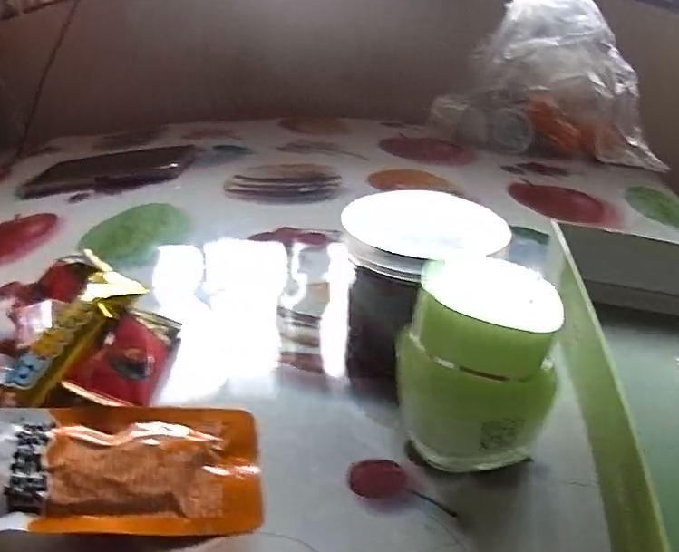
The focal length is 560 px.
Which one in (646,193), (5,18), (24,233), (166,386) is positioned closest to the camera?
(166,386)

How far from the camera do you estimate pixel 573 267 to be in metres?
0.249

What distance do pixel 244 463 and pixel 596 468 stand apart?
0.135 meters

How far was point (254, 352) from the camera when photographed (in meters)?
0.253

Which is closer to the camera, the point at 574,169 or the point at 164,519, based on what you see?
the point at 164,519

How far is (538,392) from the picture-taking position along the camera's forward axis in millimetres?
173

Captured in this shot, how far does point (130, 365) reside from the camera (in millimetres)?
225

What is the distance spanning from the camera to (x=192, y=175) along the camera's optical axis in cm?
47.4

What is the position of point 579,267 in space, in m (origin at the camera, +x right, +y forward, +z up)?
(0.137, 0.302, 0.011)

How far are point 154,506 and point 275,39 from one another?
23.59 inches

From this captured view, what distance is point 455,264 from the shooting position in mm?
191

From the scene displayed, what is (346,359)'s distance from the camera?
9.79 inches

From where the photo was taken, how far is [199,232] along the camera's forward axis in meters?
0.369

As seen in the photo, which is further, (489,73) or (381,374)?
(489,73)

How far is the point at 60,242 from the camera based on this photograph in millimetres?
374

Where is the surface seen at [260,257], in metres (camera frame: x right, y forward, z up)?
(-0.047, 0.334, 0.012)

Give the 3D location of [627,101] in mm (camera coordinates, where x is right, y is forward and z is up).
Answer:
(263, 461, 180)

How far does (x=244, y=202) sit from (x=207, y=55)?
34.1 centimetres

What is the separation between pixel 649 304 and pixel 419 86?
438mm

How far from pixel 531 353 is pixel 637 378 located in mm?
109

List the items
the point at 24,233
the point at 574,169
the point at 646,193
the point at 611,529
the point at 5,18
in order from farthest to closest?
the point at 5,18 → the point at 574,169 → the point at 646,193 → the point at 24,233 → the point at 611,529

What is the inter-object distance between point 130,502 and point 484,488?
125 mm

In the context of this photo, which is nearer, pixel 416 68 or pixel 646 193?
pixel 646 193
